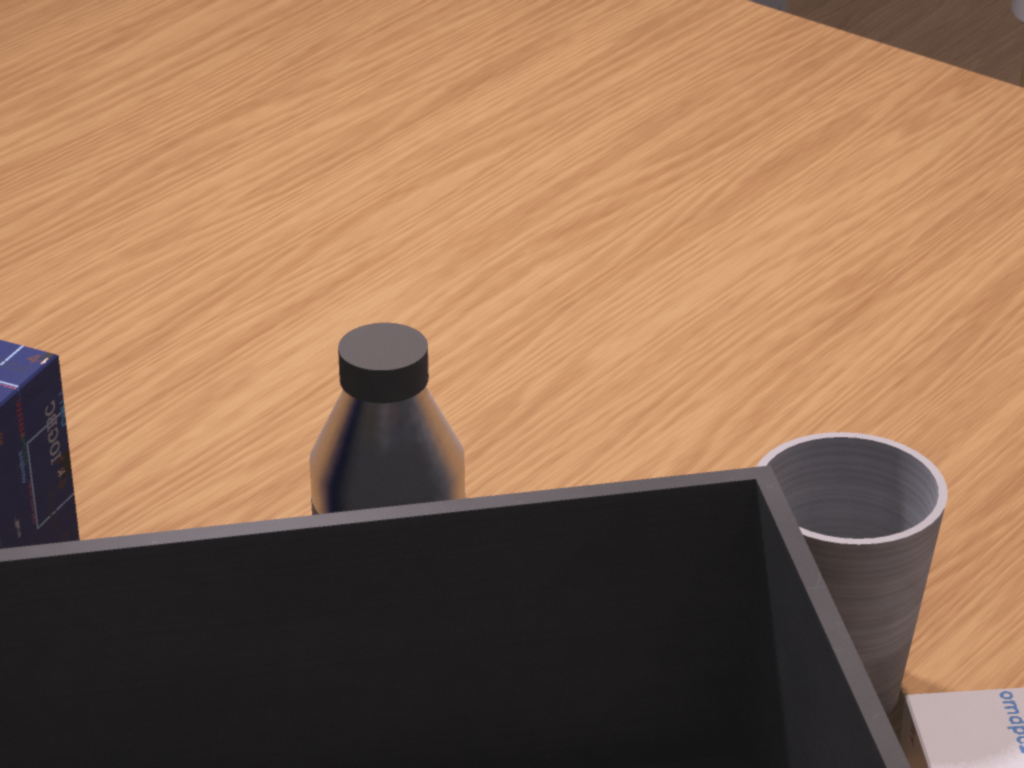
Question: The spot at pixel (342, 453) is how far from the camera? Answer in cm. Just the number.
Answer: 89.5

Question: How far away does the spot at pixel (906, 536) sit from the point where this was shot? Answer in cm. Just the number.
Answer: 89.7

Question: Is it the spot at pixel (871, 671) or the spot at pixel (363, 194) that's closer to the camera?
Answer: spot at pixel (871, 671)

Question: For the spot at pixel (64, 751) and the spot at pixel (509, 120), whose distance to the camera is larger?
Answer: spot at pixel (509, 120)

Question: How far does the camera sit from the spot at pixel (423, 625)? Answer in cm. Just the number.
Answer: 87.8

